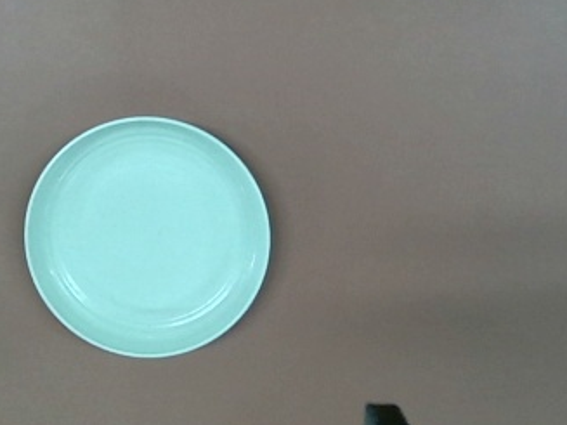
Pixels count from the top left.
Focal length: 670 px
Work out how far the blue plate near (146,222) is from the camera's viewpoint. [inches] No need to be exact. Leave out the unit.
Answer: 22
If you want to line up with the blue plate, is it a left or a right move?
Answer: left
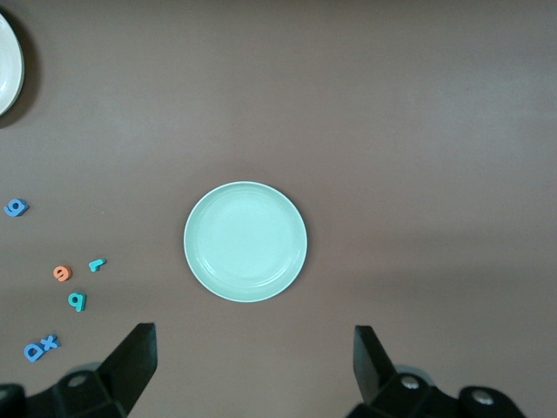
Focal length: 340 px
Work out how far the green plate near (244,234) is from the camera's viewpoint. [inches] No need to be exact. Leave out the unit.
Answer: 22
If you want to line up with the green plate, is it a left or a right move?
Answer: left
